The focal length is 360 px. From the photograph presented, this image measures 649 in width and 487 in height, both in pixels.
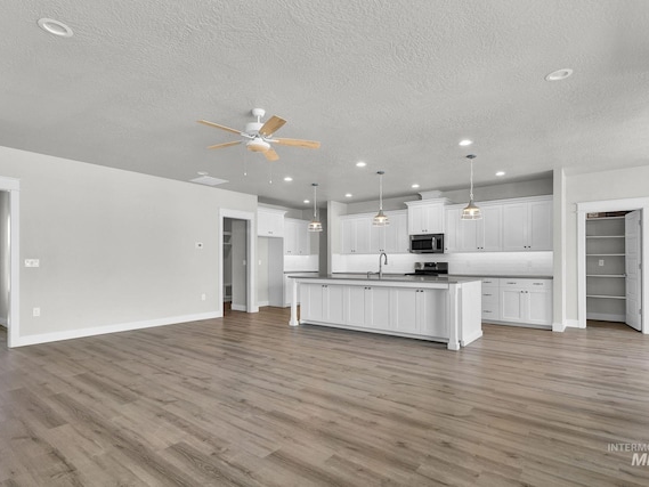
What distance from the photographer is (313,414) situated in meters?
2.81

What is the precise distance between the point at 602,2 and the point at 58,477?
13.6 ft

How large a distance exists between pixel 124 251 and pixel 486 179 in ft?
21.7

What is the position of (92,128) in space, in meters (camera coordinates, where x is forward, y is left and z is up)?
(4.24, 2.67, 1.33)

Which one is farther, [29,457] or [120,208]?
[120,208]

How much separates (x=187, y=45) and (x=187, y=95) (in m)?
0.82

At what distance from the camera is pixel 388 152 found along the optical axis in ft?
16.8

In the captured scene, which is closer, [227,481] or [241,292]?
[227,481]

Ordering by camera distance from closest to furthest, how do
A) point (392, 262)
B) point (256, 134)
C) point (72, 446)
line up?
point (72, 446) → point (256, 134) → point (392, 262)

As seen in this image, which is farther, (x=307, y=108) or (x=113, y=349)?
(x=113, y=349)

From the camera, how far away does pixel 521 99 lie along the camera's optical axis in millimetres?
3408

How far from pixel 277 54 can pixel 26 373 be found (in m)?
4.13

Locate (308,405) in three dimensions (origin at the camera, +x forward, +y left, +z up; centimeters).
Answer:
(299, 13, -133)

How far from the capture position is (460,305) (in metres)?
4.90

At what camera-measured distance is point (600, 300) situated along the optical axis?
7120 millimetres

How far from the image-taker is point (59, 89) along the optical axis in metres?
3.28

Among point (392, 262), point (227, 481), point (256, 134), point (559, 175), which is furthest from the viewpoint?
point (392, 262)

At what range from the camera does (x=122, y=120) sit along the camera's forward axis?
4.00m

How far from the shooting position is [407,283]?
521 centimetres

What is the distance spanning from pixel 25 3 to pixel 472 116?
12.3ft

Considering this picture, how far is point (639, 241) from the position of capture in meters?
5.96

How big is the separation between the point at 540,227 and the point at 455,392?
473 centimetres

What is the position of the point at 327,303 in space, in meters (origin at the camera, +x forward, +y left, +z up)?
(6.29, -0.07, -1.04)
